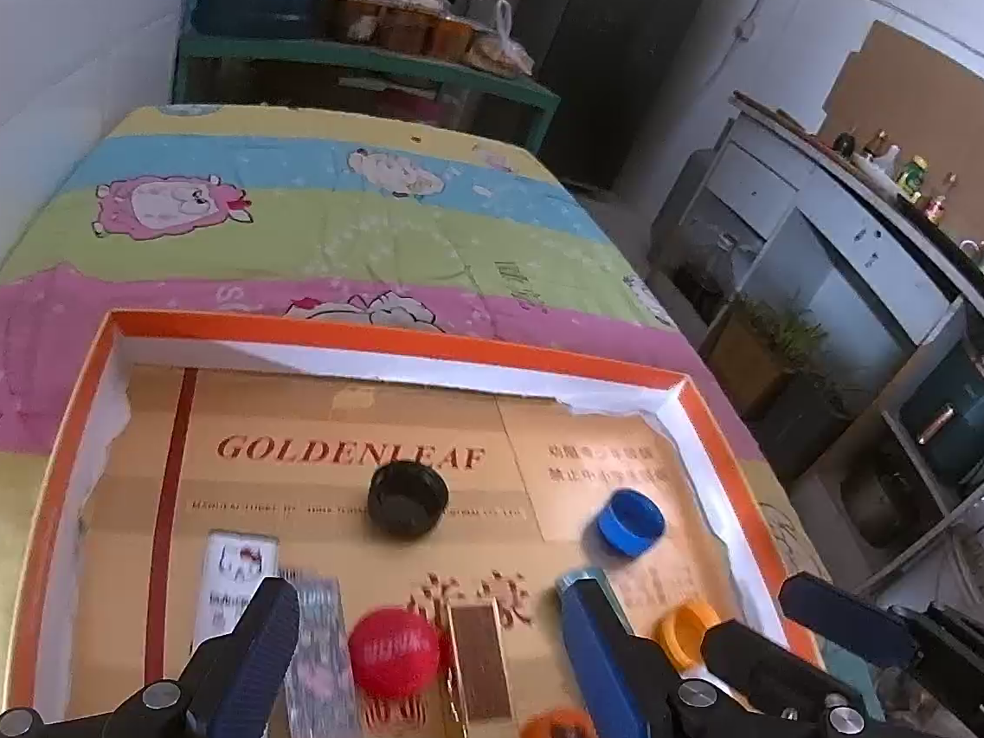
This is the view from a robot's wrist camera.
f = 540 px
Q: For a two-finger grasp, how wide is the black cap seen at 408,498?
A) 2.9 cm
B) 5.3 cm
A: A) 2.9 cm
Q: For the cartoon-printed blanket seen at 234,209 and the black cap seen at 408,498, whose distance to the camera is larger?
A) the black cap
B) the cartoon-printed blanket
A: B) the cartoon-printed blanket
